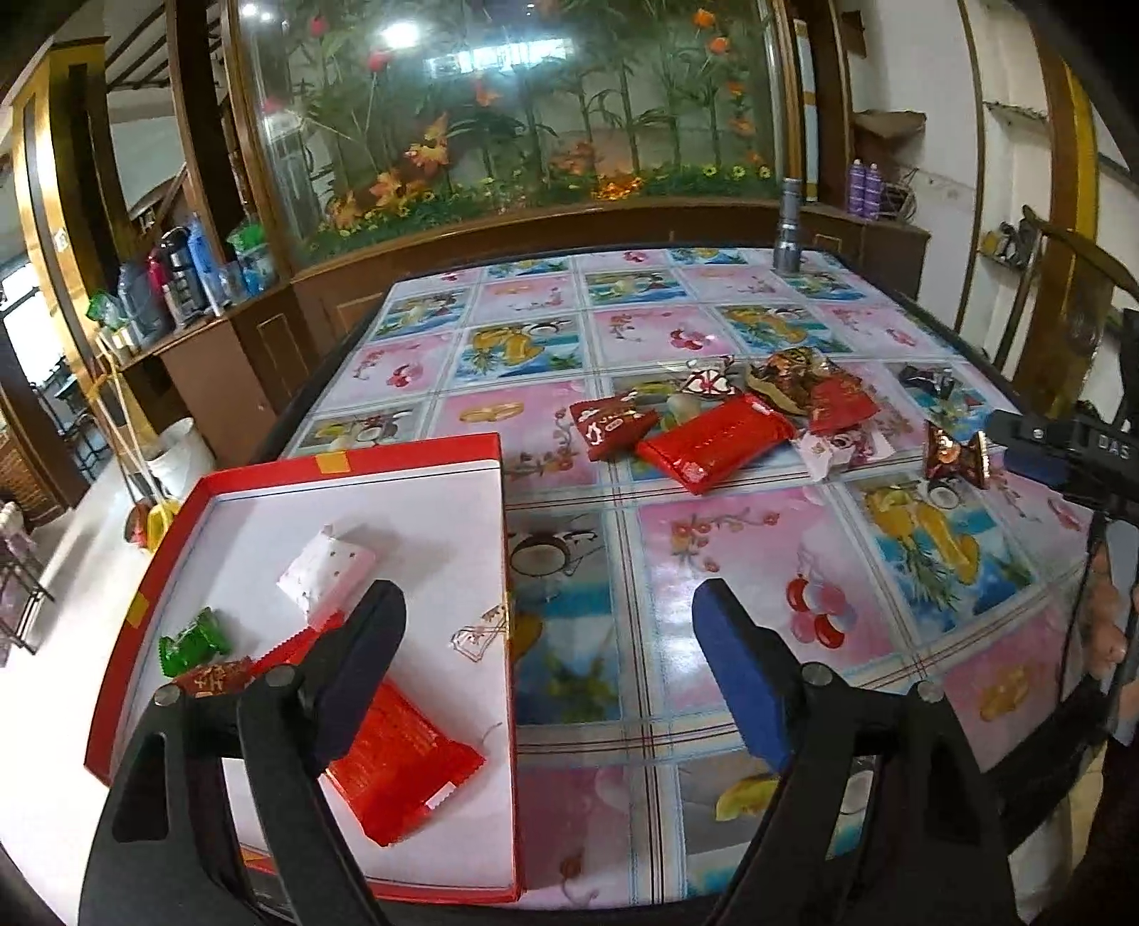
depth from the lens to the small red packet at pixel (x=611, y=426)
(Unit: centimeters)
I'd estimate 28.8 centimeters.

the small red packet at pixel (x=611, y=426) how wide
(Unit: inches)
Roughly 2.0 inches.

